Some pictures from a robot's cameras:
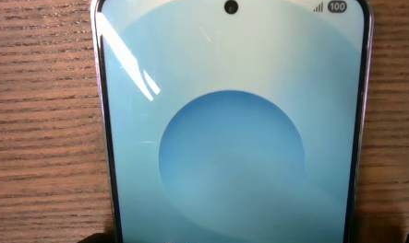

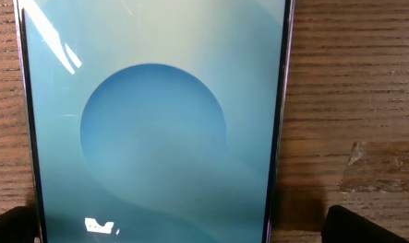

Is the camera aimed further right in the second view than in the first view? yes
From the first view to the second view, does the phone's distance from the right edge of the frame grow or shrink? grow
